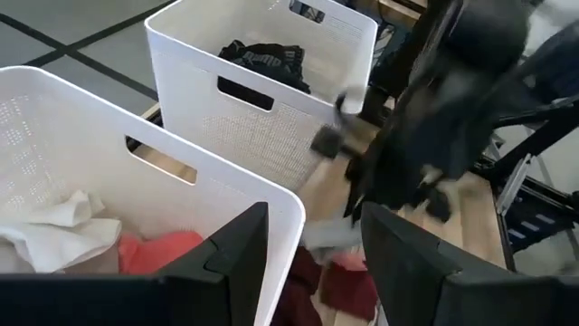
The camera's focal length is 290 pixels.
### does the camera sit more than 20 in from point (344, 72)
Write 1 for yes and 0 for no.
1

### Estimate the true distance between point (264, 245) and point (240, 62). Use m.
0.517

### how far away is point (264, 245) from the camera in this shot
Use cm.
9.5

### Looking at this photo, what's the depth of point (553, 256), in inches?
76.4

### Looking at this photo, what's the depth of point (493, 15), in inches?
8.7

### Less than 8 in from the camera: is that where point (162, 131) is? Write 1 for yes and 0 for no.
0

